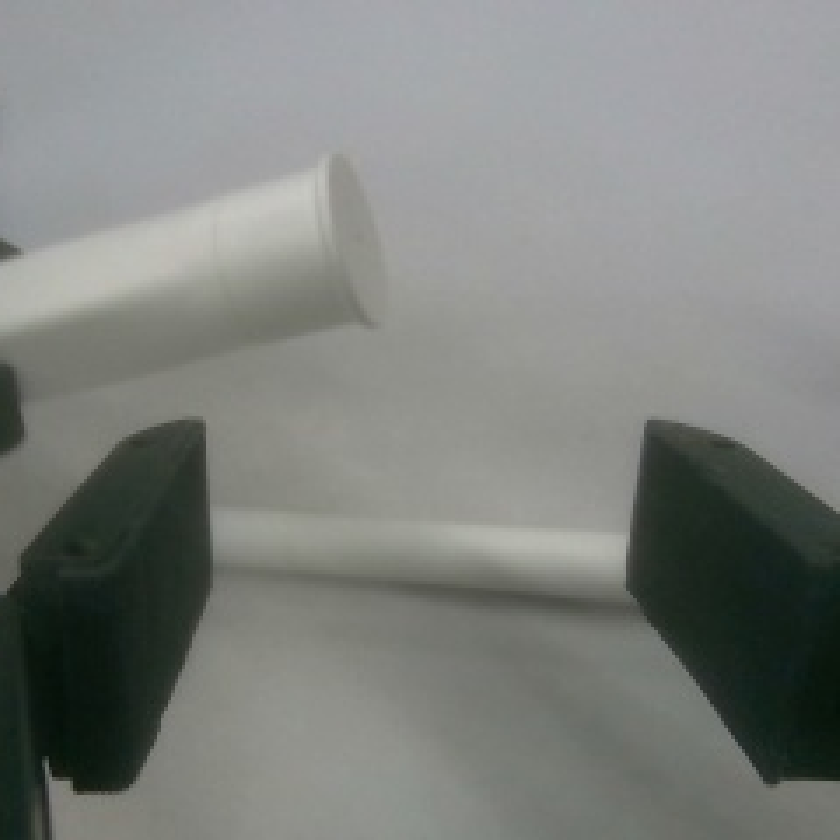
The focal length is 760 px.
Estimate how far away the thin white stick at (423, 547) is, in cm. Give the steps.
Actual size ~ 1.3 cm
Opposite edges: (420, 585), (426, 523)
Size in the image = sqrt((426 - 420)**2 + (585 - 523)**2) = 62 px
Distance = focal length * actual size / size in the image = 760 * 1.3 / 62 = 15.9 cm
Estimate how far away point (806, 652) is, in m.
0.068
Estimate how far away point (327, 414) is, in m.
0.192
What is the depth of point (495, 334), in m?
0.195
